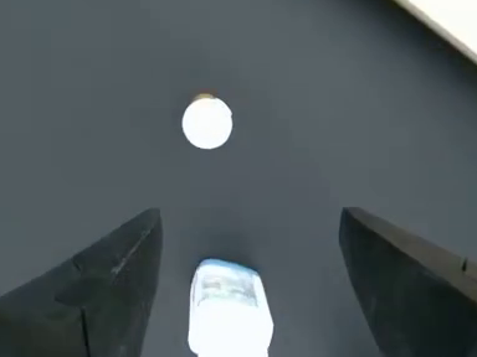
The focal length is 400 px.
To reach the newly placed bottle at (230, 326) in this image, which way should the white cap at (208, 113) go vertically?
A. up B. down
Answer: B.
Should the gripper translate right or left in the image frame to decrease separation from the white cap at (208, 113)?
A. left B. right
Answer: A.
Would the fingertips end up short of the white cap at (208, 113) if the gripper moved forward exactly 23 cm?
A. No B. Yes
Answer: A.
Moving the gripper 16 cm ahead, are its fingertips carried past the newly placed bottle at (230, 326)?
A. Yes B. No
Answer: A.
